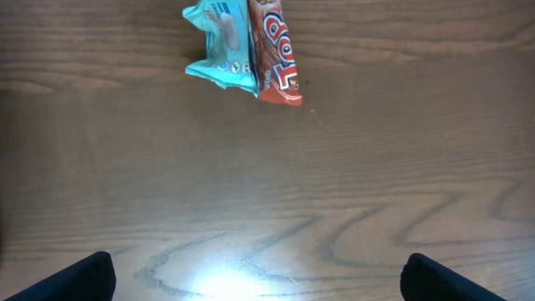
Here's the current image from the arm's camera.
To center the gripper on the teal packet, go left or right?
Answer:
left
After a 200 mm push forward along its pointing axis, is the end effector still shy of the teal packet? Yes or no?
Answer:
yes
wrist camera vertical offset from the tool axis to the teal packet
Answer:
up: 71 mm
